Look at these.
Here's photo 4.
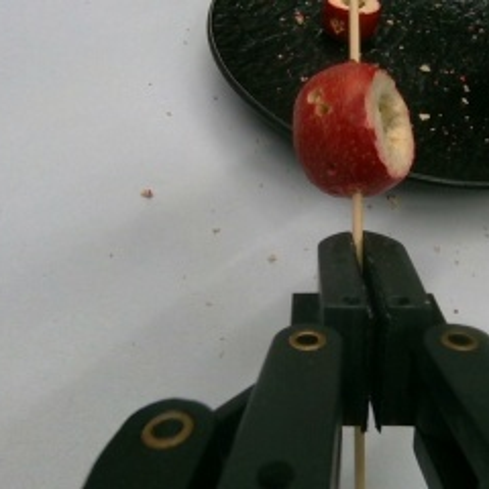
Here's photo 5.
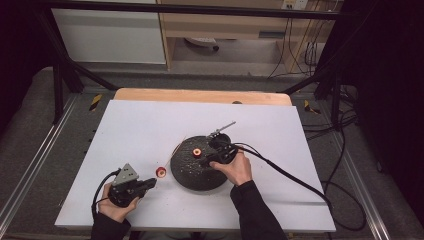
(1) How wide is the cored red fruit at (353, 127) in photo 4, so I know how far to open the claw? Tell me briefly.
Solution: Best guess: 24 mm.
